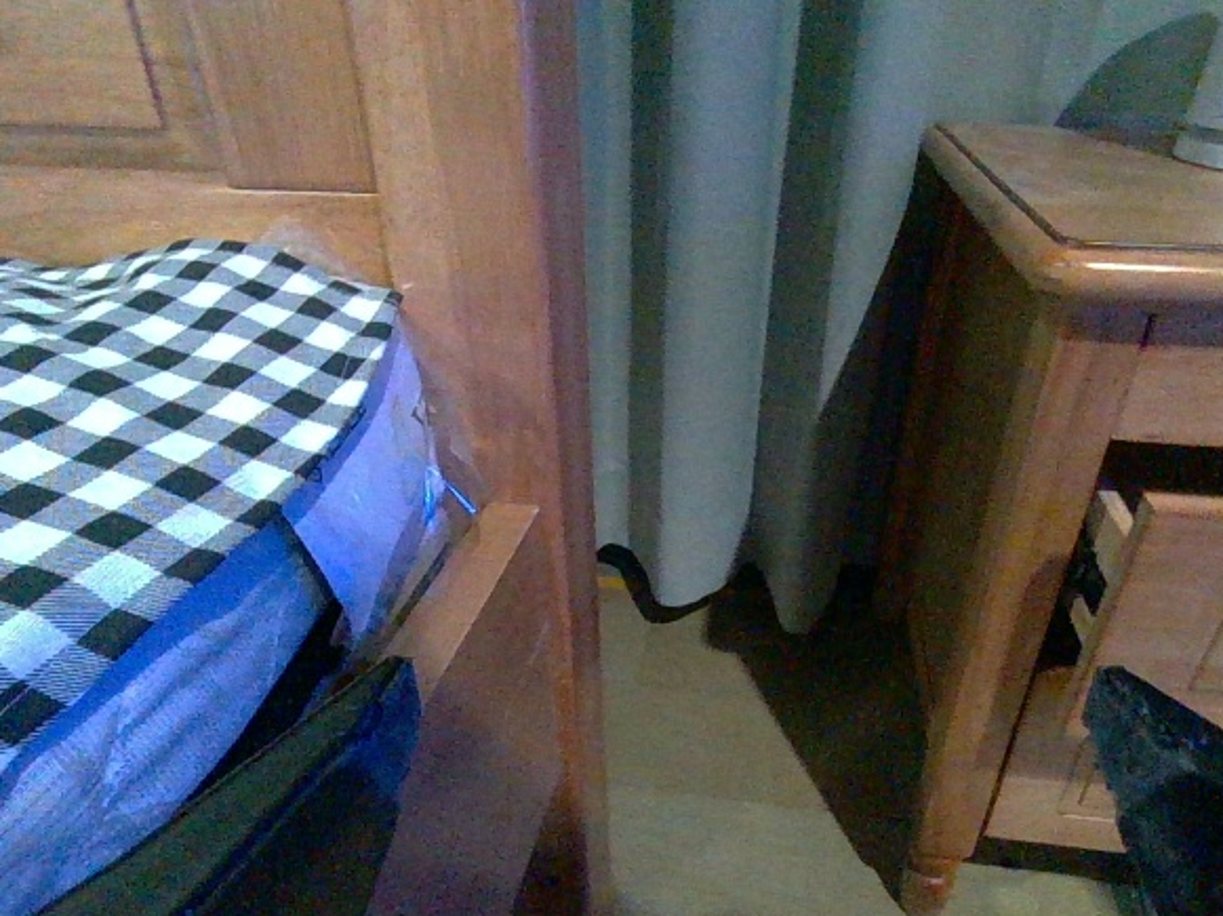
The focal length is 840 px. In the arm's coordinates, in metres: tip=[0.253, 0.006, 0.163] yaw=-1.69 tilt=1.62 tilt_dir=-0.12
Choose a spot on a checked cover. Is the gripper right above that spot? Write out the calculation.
Checked cover: at (150, 445)
Where the gripper would land: below the image
Offset right in the image ≈ -0.138 m
Offset up in the image ≈ 0.111 m
Image right, in the arm's axes = (cos(yaw), sin(yaw)) = (cos(-1.69), sin(-1.69)) = (-0.119, -0.993)
Image up, in the arm's axes = (-sin(yaw), cos(yaw)) = (0.993, -0.119)
Move = offset right * image right + offset up * image up = -0.138 * (-0.119, -0.993) + 0.111 * (0.993, -0.119) = (0.127, 0.124) m
New position = tip + move = (0.253, 0.006) + (0.127, 0.124) = (0.380, 0.130) m
Length of the move = sqrt(0.127^2 + 0.124^2) = 0.177 m
Lined up (within 0.02 m)? 0.177 >= 0.02, so no
